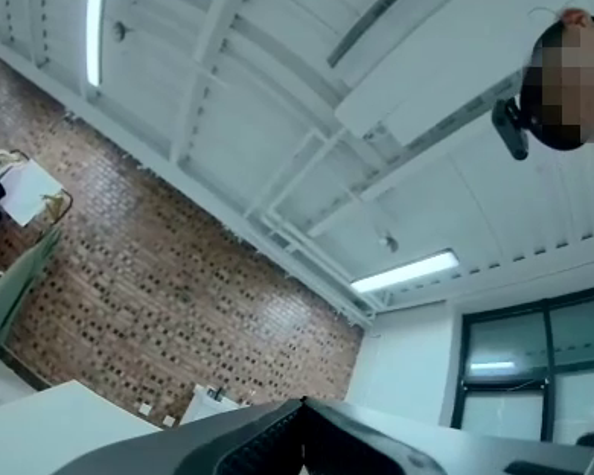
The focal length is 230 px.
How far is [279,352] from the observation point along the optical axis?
230.3 centimetres

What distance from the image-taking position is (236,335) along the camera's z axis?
214.8cm

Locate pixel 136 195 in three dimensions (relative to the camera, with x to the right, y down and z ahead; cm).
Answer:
(-166.8, -49.8, 218.2)

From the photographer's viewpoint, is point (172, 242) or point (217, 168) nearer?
point (172, 242)

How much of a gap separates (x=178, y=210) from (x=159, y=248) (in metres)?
0.487

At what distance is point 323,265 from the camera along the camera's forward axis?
2.703 metres

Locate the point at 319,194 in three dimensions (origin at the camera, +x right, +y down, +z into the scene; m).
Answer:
(0.223, -0.445, 2.370)

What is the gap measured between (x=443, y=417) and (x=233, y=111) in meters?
3.429

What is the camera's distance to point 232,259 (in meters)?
2.480

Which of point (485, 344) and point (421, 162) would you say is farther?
point (485, 344)

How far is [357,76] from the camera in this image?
4.211ft

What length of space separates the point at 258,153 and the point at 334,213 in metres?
0.964

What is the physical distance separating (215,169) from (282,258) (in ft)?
4.303

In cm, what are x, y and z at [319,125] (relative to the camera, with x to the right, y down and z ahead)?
(17.7, -92.7, 187.1)

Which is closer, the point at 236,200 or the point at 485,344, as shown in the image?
the point at 485,344

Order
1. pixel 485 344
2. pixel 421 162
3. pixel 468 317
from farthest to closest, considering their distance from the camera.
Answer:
pixel 468 317
pixel 485 344
pixel 421 162

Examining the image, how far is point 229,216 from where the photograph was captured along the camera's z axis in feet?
8.598

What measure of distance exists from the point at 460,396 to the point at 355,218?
2147mm

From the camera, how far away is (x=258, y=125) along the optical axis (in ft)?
6.804

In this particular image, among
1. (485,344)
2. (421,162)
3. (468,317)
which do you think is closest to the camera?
(421,162)

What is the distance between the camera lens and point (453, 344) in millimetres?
1954

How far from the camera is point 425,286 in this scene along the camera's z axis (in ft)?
8.720

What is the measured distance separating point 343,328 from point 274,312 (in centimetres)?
105.8
